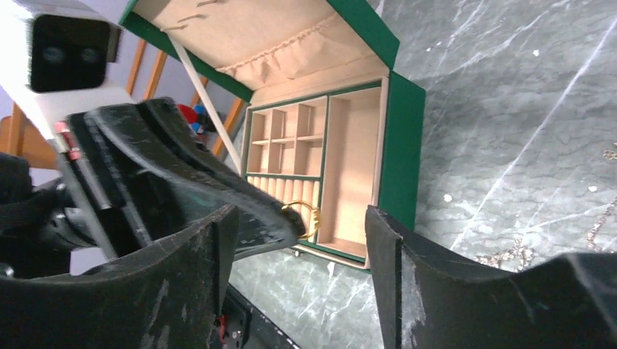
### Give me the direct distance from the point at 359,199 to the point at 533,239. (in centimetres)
14.0

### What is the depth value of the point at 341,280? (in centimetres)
35.6

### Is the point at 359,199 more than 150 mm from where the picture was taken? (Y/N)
Y

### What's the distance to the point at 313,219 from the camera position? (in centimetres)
31.7

